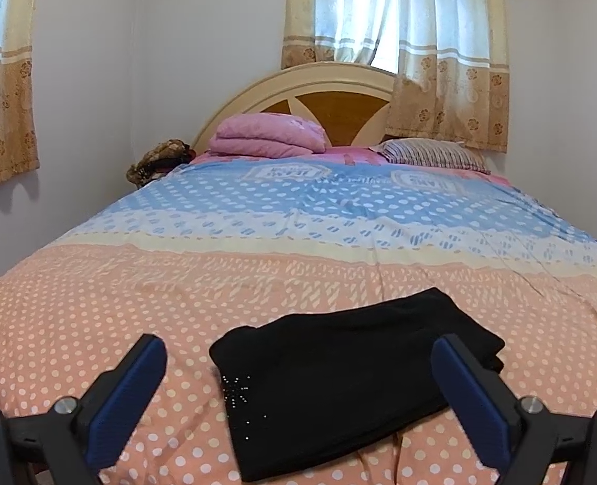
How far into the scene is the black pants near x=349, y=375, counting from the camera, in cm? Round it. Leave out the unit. 28
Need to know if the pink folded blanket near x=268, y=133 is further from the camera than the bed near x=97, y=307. Yes
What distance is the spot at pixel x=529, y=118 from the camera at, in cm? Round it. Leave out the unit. 169
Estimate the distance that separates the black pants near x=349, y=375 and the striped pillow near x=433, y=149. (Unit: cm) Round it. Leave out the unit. 160
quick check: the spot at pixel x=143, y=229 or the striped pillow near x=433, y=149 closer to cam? spot at pixel x=143, y=229
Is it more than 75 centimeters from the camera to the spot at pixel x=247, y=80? Yes
